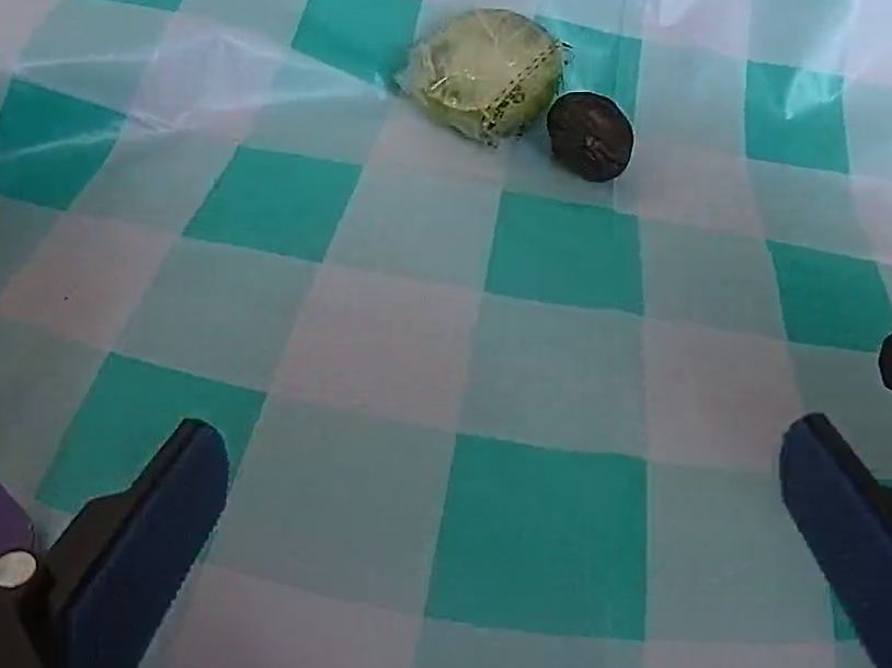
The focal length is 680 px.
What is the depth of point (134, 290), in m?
0.208
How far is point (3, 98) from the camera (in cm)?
22.0
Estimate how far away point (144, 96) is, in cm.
26.0
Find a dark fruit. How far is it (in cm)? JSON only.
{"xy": [591, 130], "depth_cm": 27.9}
